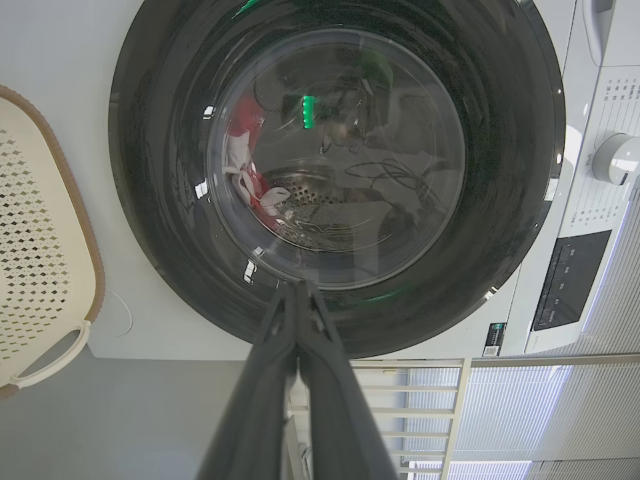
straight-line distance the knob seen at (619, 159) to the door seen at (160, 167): 47.2 cm
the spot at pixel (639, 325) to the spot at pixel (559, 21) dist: 132.7 cm
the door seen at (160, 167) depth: 32.0 cm
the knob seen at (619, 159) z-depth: 33.4 cm
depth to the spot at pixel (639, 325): 113.6 cm
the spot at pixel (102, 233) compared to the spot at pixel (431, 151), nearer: the spot at pixel (431, 151)
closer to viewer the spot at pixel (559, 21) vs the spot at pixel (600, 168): the spot at pixel (559, 21)
